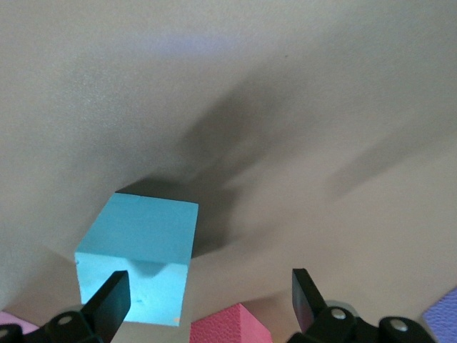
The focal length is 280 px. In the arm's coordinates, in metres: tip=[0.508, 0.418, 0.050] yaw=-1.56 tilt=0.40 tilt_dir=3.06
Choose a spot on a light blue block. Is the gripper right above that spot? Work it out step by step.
Light blue block: at (140, 258)
Going straight down, the gripper lands at: (217, 217)
Error right in the image ≈ -0.039 m
Error up in the image ≈ 0.016 m (as if seen from straight overhead; perspective puts the point's pixel below the landing spot)
Image right, in the arm's axes = (cos(yaw), sin(yaw)) = (cos(-1.56), sin(-1.56)) = (0.011, -1.000)
Image up, in the arm's axes = (-sin(yaw), cos(yaw)) = (1.000, 0.011)
Move = error right × image right + error up × image up = -0.039 × (0.011, -1.000) + 0.016 × (1.000, 0.011) = (0.016, 0.039) m
New position = tip + move = (0.508, 0.418) + (0.016, 0.039) = (0.524, 0.457) m
Distance to move = √(0.016² + 0.039²) = 0.042 m
Lined up (within 0.02 m)? 0.042 ≥ 0.02, so no
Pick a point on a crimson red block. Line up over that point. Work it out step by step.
Crimson red block: at (229, 325)
Going straight down, the gripper lands at: (217, 217)
Error right in the image ≈ 0.009 m
Error up in the image ≈ -0.110 m
Image right, in the arm's axes = (cos(yaw), sin(yaw)) = (cos(-1.56), sin(-1.56)) = (0.011, -1.000)
Image up, in the arm's axes = (-sin(yaw), cos(yaw)) = (1.000, 0.011)
Move = error right × image right + error up × image up = 0.009 × (0.011, -1.000) + (-0.110) × (1.000, 0.011) = (-0.110, -0.010) m
New position = tip + move = (0.508, 0.418) + (-0.110, -0.010) = (0.398, 0.408) m
Distance to move = √((-0.110)² + (-0.010)²) = 0.110 m
Lined up already (within 0.02 m)? 0.110 ≥ 0.02, so no
